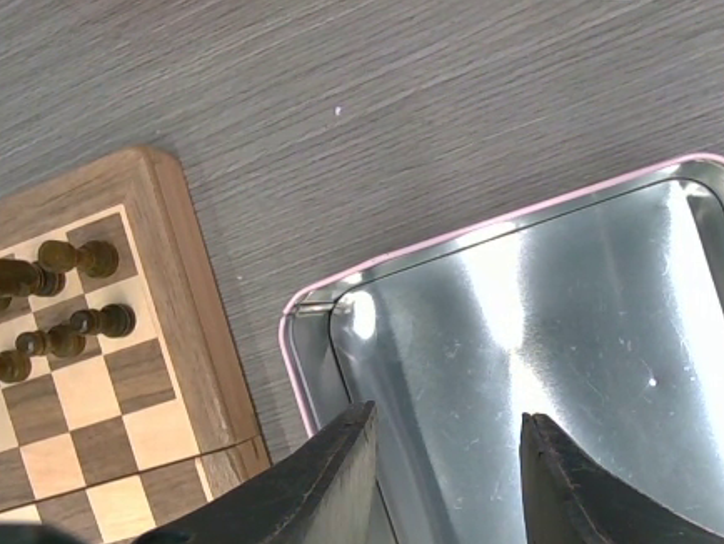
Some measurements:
Prompt: How much more forward travel do the fingers need to be level with the silver tray at (619,309) (cm)? Number only.
Response: 11.0

Prompt: How far should the hand move laterally to line up with the dark brown chessmen at (94,259) (cm)? Number only. Count right as positive.
Response: -16.2

Prompt: I'm aiming for the small dark brown wooden pawn at (0,276): left or right from here?
Response: left

Prompt: Do you need to move left to be aligned with the silver tray at (619,309)?
Response: Nope.

